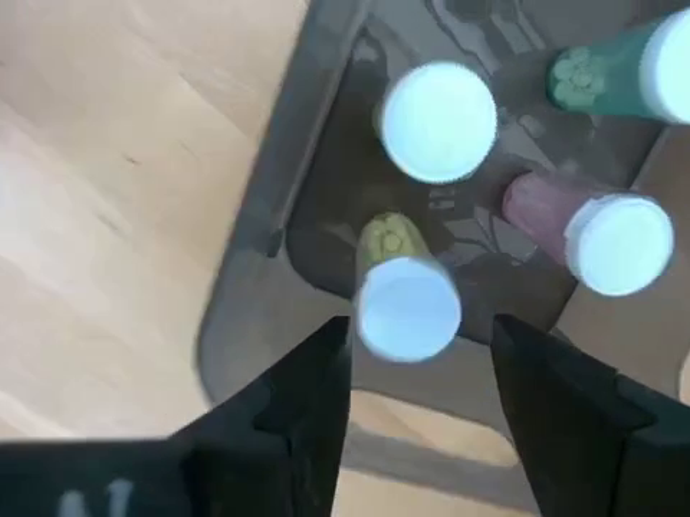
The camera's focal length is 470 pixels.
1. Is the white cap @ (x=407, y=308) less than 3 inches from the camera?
no
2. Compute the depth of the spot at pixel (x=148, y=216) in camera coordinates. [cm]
about 17.9 centimeters
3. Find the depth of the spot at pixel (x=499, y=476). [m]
about 0.222 meters
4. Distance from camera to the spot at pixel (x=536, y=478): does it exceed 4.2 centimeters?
yes
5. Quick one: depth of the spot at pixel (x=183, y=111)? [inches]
about 6.6 inches
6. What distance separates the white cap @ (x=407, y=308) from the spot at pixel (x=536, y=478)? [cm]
about 4.4 centimeters
